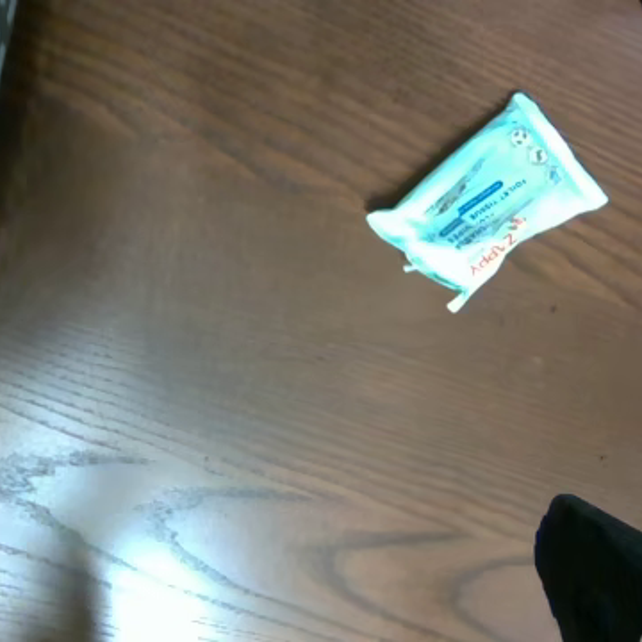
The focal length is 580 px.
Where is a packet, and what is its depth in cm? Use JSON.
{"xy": [510, 186], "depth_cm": 33.8}
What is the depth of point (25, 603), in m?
0.35
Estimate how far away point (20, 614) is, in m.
0.35
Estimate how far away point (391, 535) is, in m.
0.39
